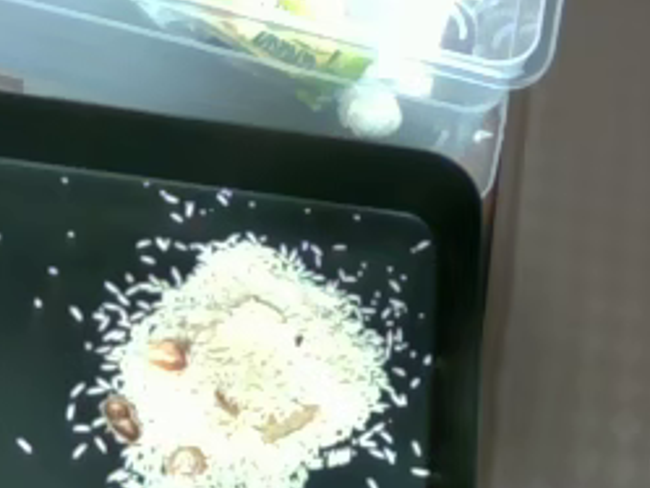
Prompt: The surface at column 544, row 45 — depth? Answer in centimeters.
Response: It's roughly 30.6 cm from the lens.

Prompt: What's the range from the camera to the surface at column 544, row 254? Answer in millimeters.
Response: Looks like 384 mm.

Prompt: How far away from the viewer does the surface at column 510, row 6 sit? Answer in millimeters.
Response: 372 mm from the camera.

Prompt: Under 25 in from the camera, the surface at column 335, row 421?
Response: Yes

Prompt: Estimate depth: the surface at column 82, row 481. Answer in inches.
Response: Close to 12.7 in.

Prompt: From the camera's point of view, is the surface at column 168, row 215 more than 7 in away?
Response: Yes

